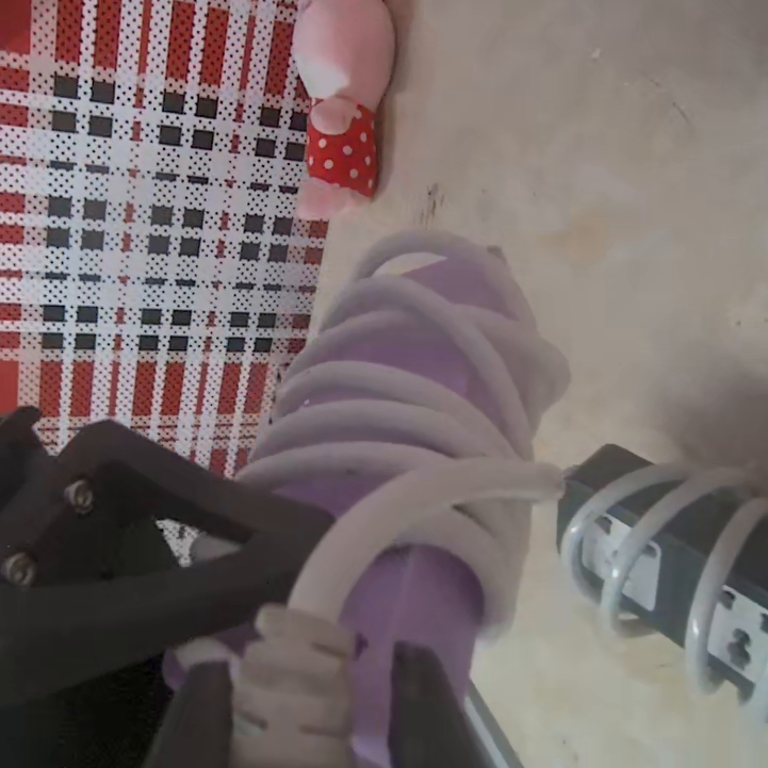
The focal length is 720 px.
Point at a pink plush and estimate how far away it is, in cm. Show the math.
Location: (344, 42)
Endpoints: (305, 87), (386, 87)
Size in pixels = 386 - 305 = 81 px
True size ≈ 7.0 cm
Distance = focal length * true size / size in pixels = 720 * 7.0 / 81 = 62.2 cm
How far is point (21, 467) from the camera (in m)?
0.18
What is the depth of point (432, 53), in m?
0.57
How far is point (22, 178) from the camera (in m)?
0.70
